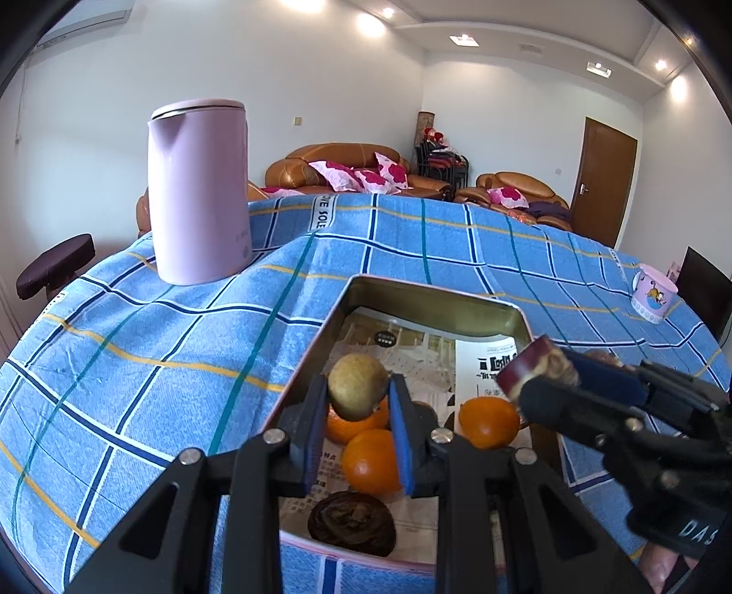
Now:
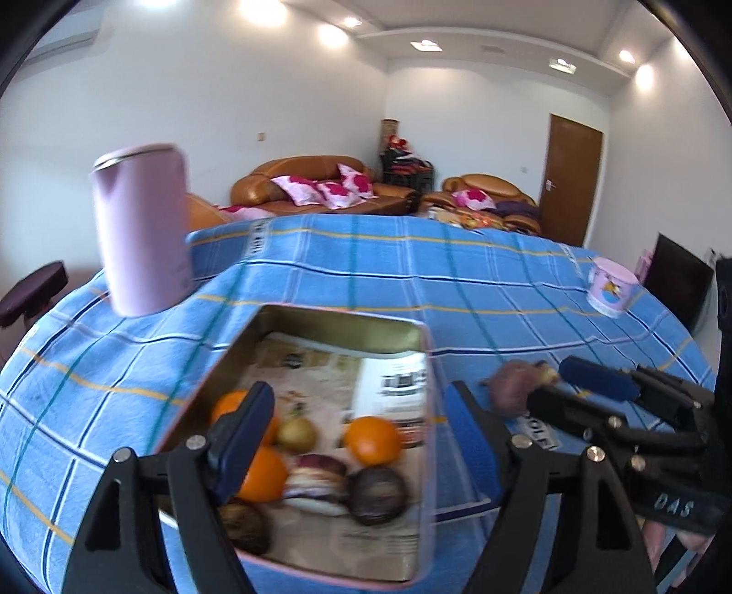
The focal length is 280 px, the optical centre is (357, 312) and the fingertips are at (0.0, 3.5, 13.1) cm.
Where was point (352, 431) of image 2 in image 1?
[463, 412]
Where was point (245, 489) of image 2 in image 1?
[362, 482]
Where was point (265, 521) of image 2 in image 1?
[388, 518]
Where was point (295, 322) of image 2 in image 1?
[384, 298]
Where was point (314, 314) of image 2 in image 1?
[409, 290]
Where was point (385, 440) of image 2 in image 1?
[503, 420]
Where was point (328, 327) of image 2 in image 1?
[419, 306]
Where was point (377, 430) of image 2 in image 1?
[492, 411]
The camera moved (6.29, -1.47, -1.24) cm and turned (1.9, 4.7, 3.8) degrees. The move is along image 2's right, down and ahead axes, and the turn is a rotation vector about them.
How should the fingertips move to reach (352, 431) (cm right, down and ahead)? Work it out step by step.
In image 1: (463, 412)
Lens distortion: too large to triangulate
Estimated depth: about 16.6 cm
Right of the camera: about -0.4 cm
Down from the camera: about 7.5 cm
Offset = (right, down, depth) - fingertips = (-0.4, 7.5, 16.6) - (0.0, 3.5, 13.1) = (-0.4, 4.0, 3.5) cm
Would closing now pinch that exact spot? no
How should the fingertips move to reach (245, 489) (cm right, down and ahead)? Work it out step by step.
In image 1: (362, 482)
Lens distortion: too large to triangulate
Estimated depth: about 12.0 cm
Right of the camera: about -6.0 cm
Down from the camera: about 9.5 cm
Offset = (right, down, depth) - fingertips = (-6.0, 9.5, 12.0) - (0.0, 3.5, 13.1) = (-6.0, 6.0, -1.1) cm
Would closing now pinch that exact spot? no
